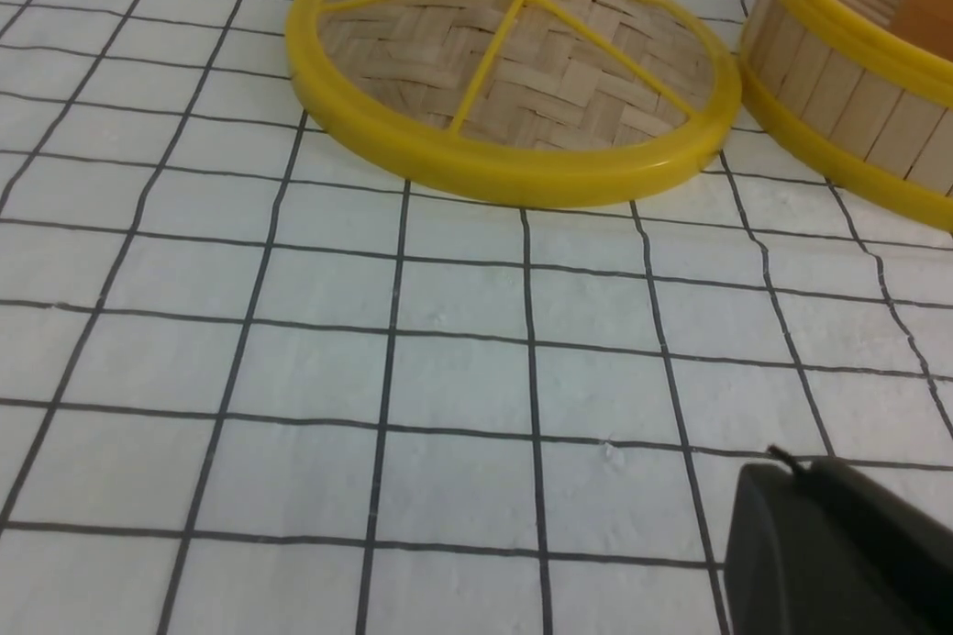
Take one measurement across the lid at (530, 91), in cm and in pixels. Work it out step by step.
Physical size ≈ 21.0 cm
Endpoints: (294, 91), (740, 91)
Size in pixels = 740 - 294 = 446 px
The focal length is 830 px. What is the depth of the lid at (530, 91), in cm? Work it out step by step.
Distance from the camera = focal length × physical size / size in pixels = 830 × 21.0 / 446 = 39.1 cm
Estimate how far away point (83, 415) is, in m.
0.241
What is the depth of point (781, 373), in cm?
28.9
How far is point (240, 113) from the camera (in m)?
0.359
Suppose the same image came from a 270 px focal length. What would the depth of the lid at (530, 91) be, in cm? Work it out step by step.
Distance from the camera = focal length × physical size / size in pixels = 270 × 21.0 / 446 = 12.7 cm
